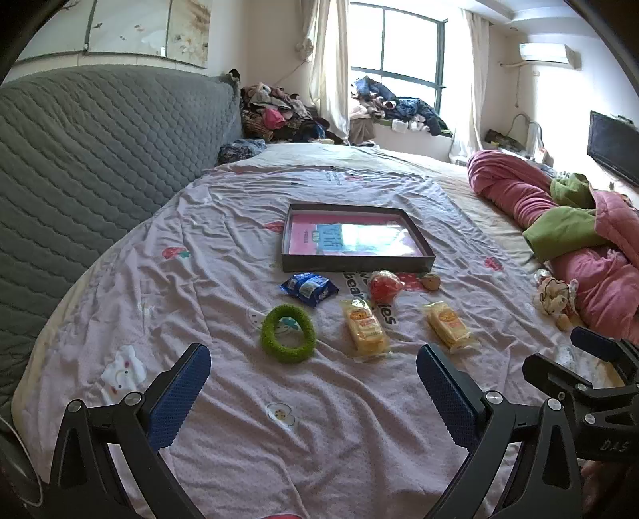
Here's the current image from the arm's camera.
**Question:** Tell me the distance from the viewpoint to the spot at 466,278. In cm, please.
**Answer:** 44.2 cm

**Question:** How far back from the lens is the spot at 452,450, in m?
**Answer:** 0.187 m

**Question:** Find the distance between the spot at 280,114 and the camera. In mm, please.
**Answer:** 1702 mm

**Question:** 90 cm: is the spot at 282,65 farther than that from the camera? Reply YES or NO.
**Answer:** YES

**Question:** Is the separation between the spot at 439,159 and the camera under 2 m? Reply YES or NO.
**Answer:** NO

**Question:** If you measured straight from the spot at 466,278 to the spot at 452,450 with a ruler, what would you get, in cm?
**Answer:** 35.3 cm

